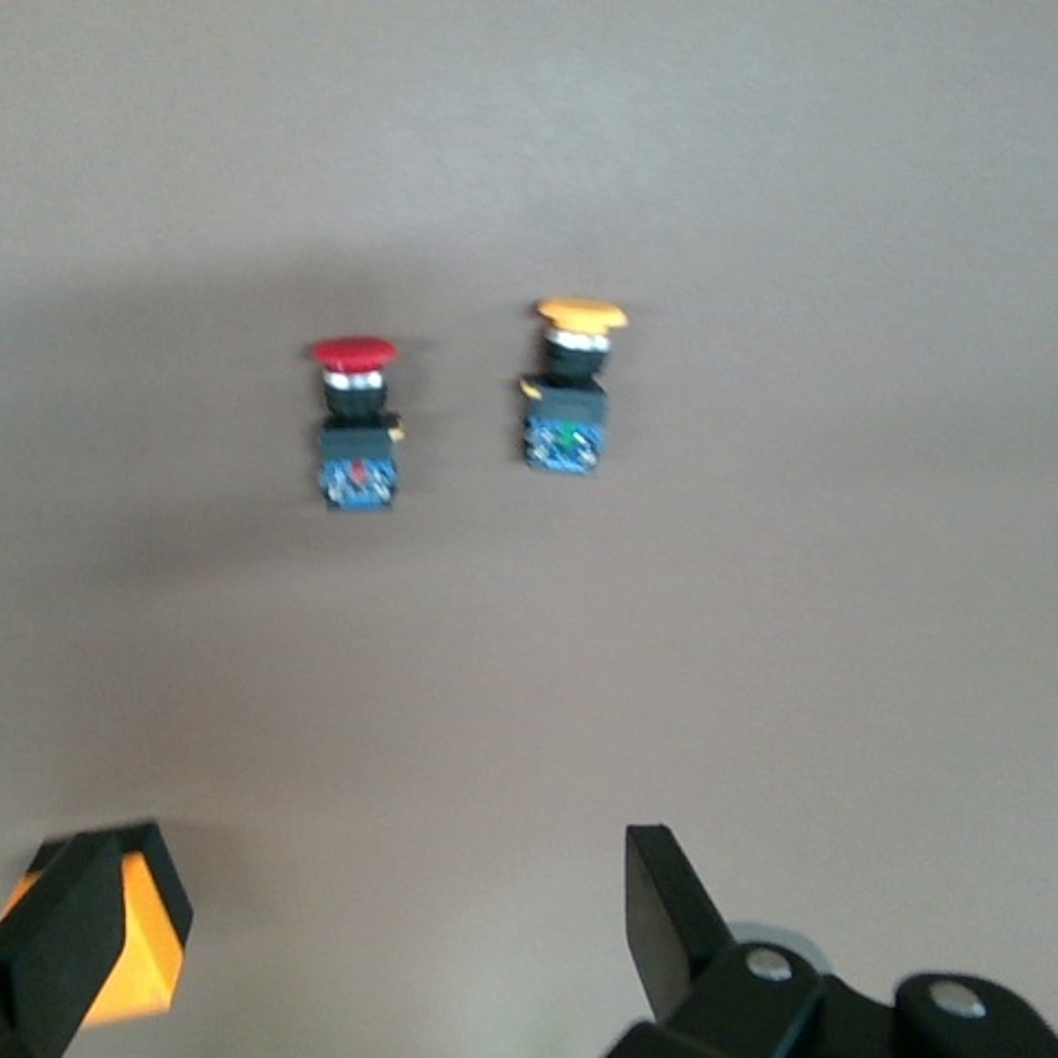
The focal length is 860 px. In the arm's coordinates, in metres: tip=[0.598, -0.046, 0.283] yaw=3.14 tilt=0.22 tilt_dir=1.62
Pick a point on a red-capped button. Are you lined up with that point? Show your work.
Red-capped button: at (360, 353)
Spot straight below the gripper: (394, 481)
Error right in the image: about -0.014 m
Error up in the image: about 0.060 m
Image right, in the arm's axes = (cos(yaw), sin(yaw)) = (cos(3.14), sin(3.14)) = (-1.000, 0.002)
Image up, in the arm's axes = (-sin(yaw), cos(yaw)) = (-0.002, -1.000)
Move = error right * image right + error up * image up = -0.014 * (-1.000, 0.002) + 0.060 * (-0.002, -1.000) = (0.014, -0.060) m
New position = tip + move = (0.598, -0.046) + (0.014, -0.060) = (0.612, -0.106) m
Length of the move = sqrt(0.014^2 + (-0.060)^2) = 0.062 m
Lined up (within 0.02 m)? 0.062 >= 0.02, so no
